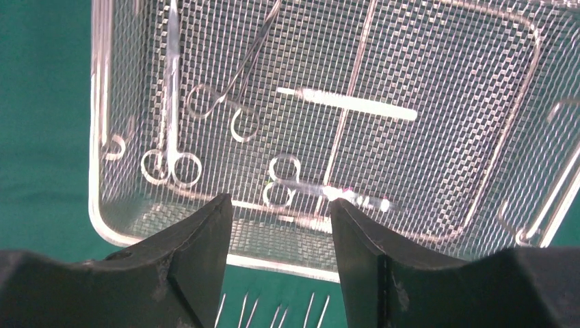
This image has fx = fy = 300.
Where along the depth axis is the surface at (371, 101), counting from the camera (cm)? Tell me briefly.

Maybe 25.8 centimetres.

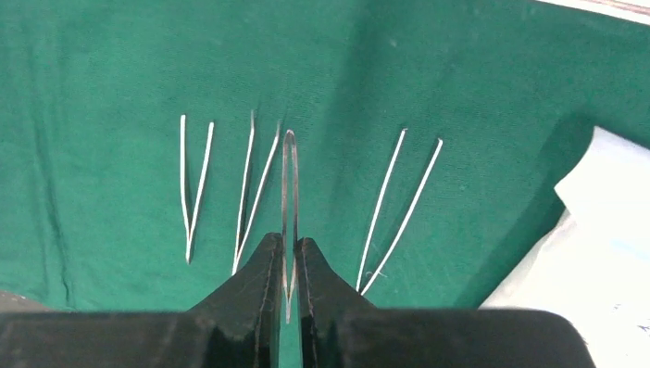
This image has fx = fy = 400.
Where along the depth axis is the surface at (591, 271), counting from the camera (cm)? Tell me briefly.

Maybe 16.3 centimetres.

